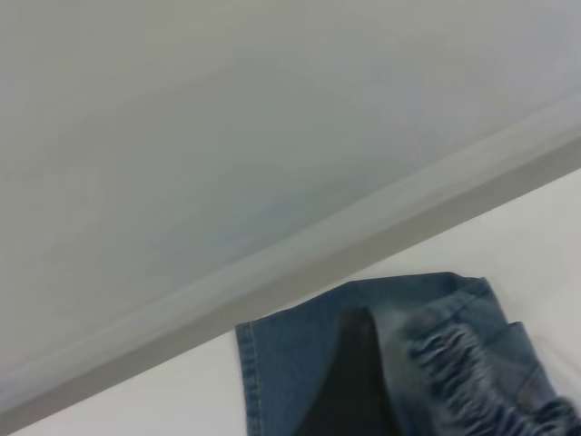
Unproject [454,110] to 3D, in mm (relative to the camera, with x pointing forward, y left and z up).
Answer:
(562, -159, 115)

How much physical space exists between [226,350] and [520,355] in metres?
0.298

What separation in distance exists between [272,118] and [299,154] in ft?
0.212

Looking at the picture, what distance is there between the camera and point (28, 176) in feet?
1.268

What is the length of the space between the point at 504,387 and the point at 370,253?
195 millimetres

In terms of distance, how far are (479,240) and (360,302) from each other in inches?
5.90

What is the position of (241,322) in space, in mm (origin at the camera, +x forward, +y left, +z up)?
(611, 60, -108)

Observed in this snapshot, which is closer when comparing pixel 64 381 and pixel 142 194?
pixel 142 194

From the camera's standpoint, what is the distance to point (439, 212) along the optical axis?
653 mm

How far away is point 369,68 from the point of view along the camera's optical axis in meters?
0.452

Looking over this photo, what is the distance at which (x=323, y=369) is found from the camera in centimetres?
57.5

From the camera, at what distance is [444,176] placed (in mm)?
653

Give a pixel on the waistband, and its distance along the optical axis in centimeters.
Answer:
(463, 363), 55.0 centimeters

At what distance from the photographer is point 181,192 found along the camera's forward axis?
1.555 feet

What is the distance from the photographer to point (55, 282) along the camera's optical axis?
499 millimetres

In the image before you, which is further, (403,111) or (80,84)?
(403,111)

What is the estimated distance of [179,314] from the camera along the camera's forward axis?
0.622 m

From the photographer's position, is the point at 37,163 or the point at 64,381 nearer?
the point at 37,163
